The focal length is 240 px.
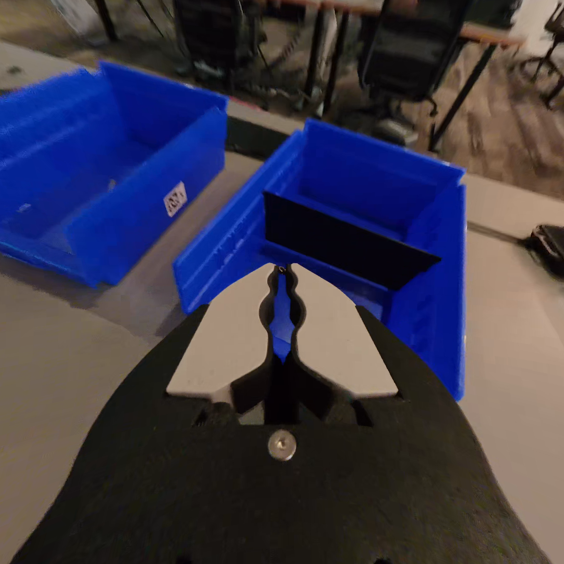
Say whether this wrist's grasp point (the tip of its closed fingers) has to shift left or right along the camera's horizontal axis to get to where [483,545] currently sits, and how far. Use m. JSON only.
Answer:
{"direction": "right", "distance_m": 0.033}

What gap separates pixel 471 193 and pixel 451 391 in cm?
45.3

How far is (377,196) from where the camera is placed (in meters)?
0.352

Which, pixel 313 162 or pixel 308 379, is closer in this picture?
pixel 308 379

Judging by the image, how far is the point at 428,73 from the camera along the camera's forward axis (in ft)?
4.896

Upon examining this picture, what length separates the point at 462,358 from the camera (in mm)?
156

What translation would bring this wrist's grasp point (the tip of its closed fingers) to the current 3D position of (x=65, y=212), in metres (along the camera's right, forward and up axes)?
(-0.293, 0.175, 0.085)

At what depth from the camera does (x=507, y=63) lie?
3.692 meters

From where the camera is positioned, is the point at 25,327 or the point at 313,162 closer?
the point at 25,327

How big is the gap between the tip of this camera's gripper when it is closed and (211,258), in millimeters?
97

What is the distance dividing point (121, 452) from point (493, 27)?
2495 mm

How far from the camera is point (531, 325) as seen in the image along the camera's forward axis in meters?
0.298

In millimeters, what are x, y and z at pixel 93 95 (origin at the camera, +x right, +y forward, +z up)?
(-281, 353, 278)

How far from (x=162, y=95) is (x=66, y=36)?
3.894 m

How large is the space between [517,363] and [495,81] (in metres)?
4.761

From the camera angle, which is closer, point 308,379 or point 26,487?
point 308,379

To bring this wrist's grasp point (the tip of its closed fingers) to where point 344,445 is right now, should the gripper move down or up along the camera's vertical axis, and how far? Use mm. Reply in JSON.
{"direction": "down", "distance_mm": 43}

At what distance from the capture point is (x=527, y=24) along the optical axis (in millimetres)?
3881

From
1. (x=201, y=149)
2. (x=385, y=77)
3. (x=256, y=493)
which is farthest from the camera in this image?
(x=385, y=77)

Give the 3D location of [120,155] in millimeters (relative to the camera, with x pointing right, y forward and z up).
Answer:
(-271, 398, 212)

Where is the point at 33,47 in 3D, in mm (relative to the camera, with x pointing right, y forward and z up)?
(-2449, 2336, 2316)

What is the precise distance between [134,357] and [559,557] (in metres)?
0.392

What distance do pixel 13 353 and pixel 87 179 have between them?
0.868ft

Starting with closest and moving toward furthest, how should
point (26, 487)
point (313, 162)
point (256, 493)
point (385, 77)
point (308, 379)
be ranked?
point (256, 493)
point (308, 379)
point (26, 487)
point (313, 162)
point (385, 77)

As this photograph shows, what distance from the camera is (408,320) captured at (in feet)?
0.776

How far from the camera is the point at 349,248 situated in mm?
274

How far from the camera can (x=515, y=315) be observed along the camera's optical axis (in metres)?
0.305
